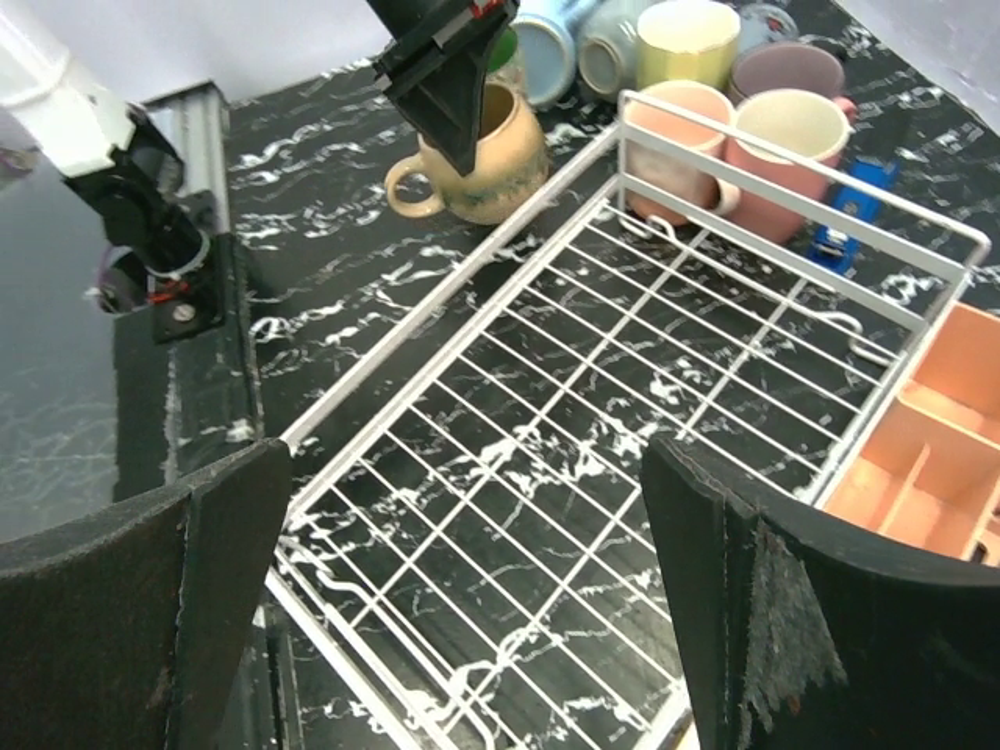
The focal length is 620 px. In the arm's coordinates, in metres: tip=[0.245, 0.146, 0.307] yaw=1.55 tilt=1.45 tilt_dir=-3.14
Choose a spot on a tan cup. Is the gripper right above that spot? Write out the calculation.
Tan cup: pixel (508, 175)
Where the gripper would land: (550, 647)
Gap right in the picture ≈ -0.007 m
Gap up in the picture ≈ 0.320 m
Picture right, in the arm's axes = (cos(yaw), sin(yaw)) = (cos(1.55), sin(1.55)) = (0.021, 1.000)
Picture up, in the arm's axes = (-sin(yaw), cos(yaw)) = (-1.000, 0.021)
Move = gap right * picture right + gap up * picture up = -0.007 * (0.021, 1.000) + 0.320 * (-1.000, 0.021) = (-0.320, 0.000) m
Target = tip + move = (0.245, 0.146) + (-0.320, 0.000) = (-0.075, 0.146) m
Length of the move = sqrt((-0.320)^2 + 0.000^2) = 0.320 m
Lined up (within 0.02 m)? 0.320 >= 0.02, so no
